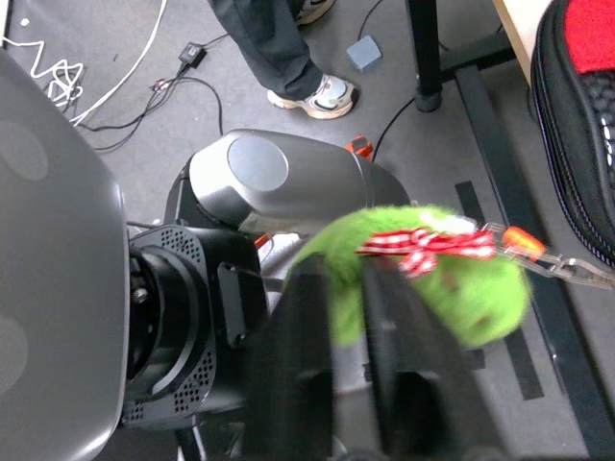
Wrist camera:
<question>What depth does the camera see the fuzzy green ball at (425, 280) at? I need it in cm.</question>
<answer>That's 9.5cm.</answer>
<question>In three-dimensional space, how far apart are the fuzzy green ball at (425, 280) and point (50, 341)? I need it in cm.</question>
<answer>9.5cm</answer>
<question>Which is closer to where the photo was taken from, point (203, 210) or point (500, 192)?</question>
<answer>Point (203, 210), I think.</answer>
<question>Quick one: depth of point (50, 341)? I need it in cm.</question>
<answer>Point (50, 341) sits about 9.3cm away.</answer>
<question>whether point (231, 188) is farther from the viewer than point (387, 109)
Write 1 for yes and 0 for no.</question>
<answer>0</answer>
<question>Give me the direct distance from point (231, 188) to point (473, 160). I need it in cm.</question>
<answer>About 86.2cm, straight-line.</answer>
